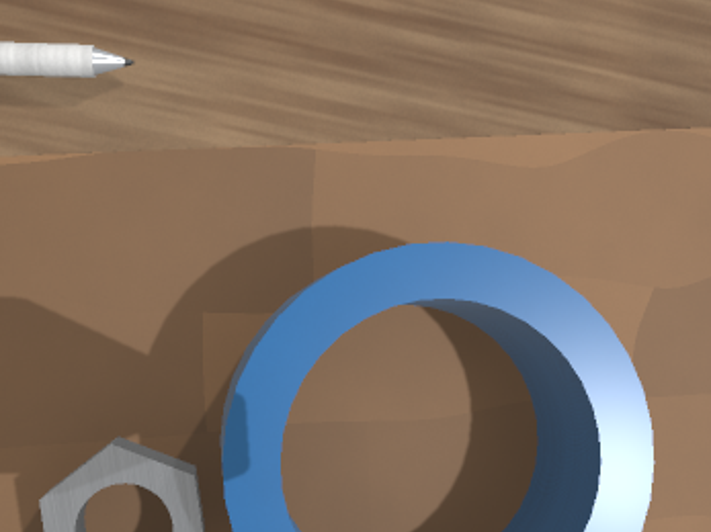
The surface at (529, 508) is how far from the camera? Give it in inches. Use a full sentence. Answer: The estimated depth of the surface at (529, 508) from the camera is 11.1 in.
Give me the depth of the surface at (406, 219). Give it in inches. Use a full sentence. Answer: Seen from the camera, the surface at (406, 219) lies at a depth of 11.4 in.
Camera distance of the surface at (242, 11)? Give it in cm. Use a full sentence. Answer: From where the picture was taken, the surface at (242, 11) is about 28.9 cm away.
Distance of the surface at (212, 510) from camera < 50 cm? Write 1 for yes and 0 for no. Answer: 1
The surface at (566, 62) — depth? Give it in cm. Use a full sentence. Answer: From where the picture was taken, the surface at (566, 62) is about 30.1 cm away.
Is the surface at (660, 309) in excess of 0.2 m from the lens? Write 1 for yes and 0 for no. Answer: 1
